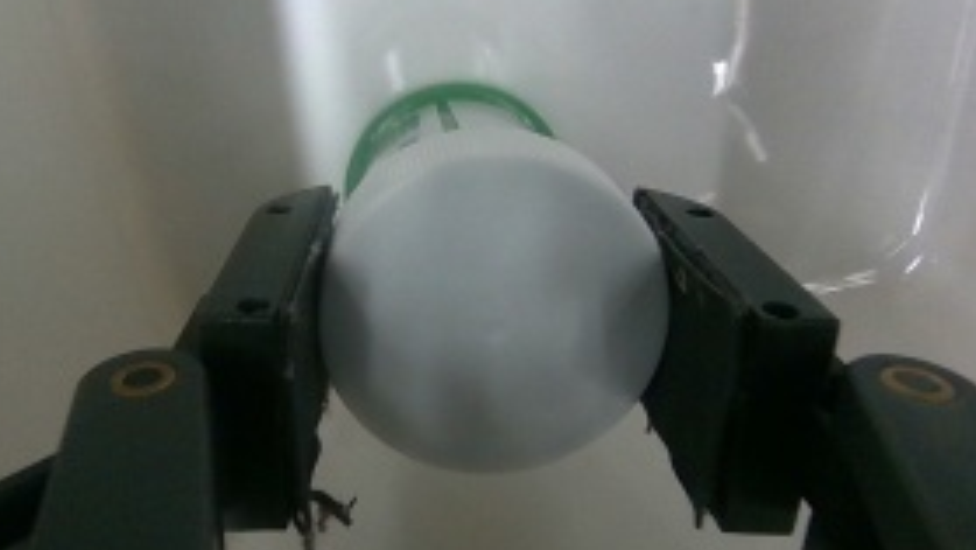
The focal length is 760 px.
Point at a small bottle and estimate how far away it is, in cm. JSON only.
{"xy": [488, 313], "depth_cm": 8.6}
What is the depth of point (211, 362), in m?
0.076
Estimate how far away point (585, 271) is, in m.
0.085
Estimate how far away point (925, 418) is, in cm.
6.5
